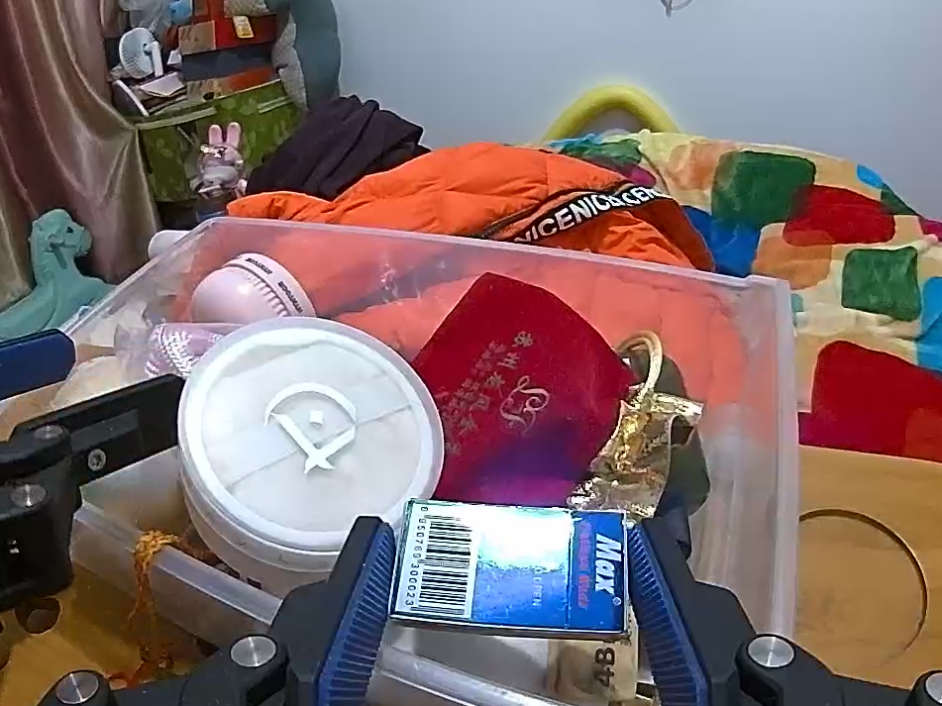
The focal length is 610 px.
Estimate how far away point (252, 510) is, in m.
0.120
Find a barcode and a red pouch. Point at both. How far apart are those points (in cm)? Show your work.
Barcode: pixel (442, 559), depth ≈ 11.6 cm
Red pouch: pixel (529, 390), depth ≈ 17.2 cm
Gap in the image plane ≈ 3.8 cm
Depth gap = 17.2 - 11.6 = 5.6 cm
Distance = √(gap in the image plane² + depth gap²) = √(3.8² + 5.6²) = 6.8 cm
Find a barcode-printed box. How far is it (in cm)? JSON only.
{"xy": [502, 568], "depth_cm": 11.6}
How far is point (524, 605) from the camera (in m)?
0.112
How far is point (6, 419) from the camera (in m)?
0.167
